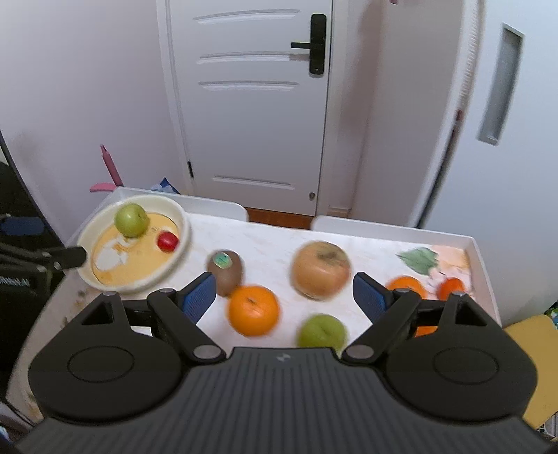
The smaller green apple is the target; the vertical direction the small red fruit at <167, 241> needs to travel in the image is down.
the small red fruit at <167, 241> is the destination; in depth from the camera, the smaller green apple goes farther
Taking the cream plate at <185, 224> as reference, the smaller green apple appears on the right side in the photo.
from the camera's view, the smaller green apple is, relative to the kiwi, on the right.
